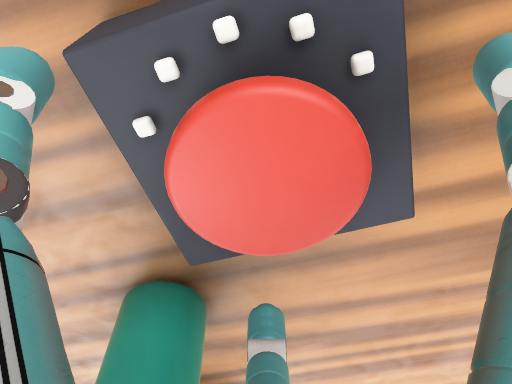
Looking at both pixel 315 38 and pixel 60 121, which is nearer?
pixel 315 38

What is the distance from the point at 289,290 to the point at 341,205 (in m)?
0.161

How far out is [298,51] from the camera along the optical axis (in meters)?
0.132

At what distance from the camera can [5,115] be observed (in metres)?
0.084

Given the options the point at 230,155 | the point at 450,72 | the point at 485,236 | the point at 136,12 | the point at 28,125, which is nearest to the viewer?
the point at 28,125

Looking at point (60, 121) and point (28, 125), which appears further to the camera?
point (60, 121)

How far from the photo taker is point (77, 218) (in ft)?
0.780

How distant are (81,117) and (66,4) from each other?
5.5 centimetres

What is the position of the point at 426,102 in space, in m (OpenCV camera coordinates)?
(0.089, -0.047, 0.193)

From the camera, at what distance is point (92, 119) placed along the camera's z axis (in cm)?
19.6

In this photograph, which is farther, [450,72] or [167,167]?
[450,72]

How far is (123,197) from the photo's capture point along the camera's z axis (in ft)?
0.748

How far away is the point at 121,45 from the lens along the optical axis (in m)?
0.130

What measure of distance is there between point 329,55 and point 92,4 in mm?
109

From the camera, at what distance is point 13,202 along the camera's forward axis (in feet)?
0.223

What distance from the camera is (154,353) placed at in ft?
0.745

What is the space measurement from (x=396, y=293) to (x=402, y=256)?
0.042m

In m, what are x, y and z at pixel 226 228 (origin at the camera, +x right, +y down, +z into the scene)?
(-0.012, 0.014, 0.146)

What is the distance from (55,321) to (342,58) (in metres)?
0.120

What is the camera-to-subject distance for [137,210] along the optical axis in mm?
234

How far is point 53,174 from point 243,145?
0.148 meters

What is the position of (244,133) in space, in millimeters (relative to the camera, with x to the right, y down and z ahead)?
(-4, -19, 121)

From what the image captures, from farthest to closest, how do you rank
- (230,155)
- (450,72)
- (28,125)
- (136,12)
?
(450,72) > (136,12) > (230,155) > (28,125)
